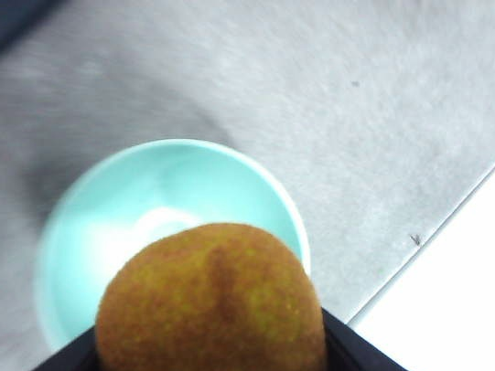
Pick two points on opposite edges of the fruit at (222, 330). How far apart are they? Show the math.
Actual size ≈ 5.0 cm
Opposite edges: (96, 330), (323, 330)
Apparent size = 323 − 96 = 227 px
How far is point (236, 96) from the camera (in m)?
0.25
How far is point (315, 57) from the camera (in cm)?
25.4
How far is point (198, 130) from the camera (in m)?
0.24
